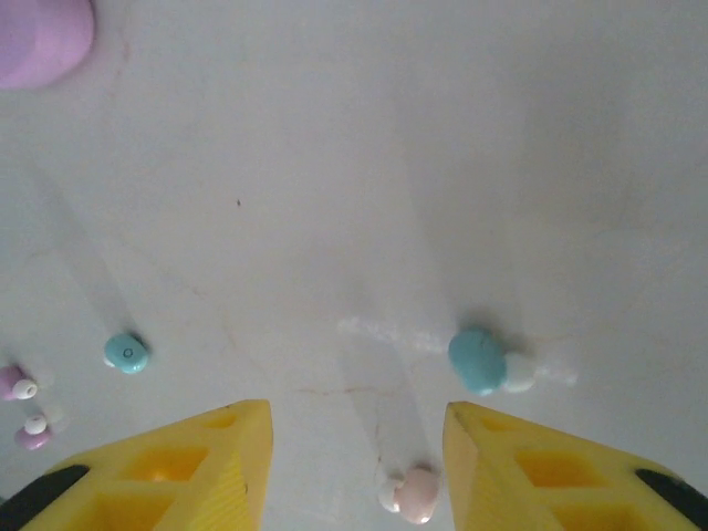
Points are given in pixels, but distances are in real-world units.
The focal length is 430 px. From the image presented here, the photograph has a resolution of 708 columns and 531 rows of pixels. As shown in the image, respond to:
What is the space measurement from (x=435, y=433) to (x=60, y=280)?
0.204 m

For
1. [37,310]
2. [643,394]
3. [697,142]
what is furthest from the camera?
[37,310]

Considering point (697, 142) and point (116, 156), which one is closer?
point (697, 142)

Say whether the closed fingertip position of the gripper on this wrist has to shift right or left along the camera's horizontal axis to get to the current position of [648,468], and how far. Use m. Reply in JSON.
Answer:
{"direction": "right", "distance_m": 0.042}

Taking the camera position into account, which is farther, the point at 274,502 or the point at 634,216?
the point at 274,502

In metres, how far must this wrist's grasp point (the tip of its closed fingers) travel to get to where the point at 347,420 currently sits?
0.093

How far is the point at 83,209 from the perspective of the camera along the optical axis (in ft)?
0.658

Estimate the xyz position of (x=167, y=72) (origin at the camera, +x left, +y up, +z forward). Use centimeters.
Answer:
(6.7, 7.0, 15.7)

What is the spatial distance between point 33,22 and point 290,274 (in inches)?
4.73

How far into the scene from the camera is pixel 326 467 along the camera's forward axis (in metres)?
0.196

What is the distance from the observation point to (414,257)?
144mm

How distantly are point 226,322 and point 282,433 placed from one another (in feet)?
0.192

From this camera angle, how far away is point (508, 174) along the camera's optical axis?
0.124m

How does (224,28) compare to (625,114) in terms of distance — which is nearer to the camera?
(625,114)

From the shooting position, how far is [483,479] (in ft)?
0.221

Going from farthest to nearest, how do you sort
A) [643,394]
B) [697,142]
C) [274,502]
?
[274,502]
[643,394]
[697,142]

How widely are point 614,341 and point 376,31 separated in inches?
4.52

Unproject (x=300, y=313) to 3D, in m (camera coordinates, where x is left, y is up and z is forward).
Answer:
(0.020, -0.020, 0.171)

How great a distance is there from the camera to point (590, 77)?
0.356 feet

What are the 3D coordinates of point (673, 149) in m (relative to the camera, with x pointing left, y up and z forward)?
(-0.080, 0.028, 0.107)

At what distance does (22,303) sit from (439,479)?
248mm

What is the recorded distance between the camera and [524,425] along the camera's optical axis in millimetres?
77

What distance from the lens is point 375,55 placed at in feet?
0.415

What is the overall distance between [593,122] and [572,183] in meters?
0.016

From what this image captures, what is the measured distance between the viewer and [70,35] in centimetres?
15.1

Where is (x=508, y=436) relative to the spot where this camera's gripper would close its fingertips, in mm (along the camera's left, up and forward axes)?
(-25, 5, -20)

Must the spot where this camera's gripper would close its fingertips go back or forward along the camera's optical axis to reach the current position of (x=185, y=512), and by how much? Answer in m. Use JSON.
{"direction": "back", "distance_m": 0.040}
